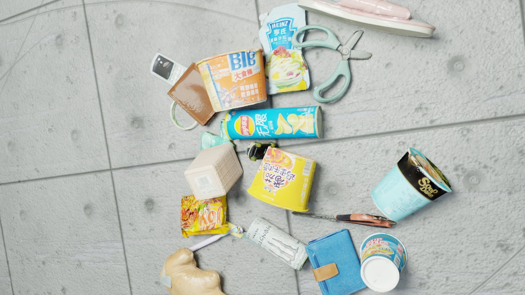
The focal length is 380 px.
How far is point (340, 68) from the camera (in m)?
0.78
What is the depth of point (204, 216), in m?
0.90
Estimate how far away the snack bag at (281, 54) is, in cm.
82.7
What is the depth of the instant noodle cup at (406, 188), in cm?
73.3
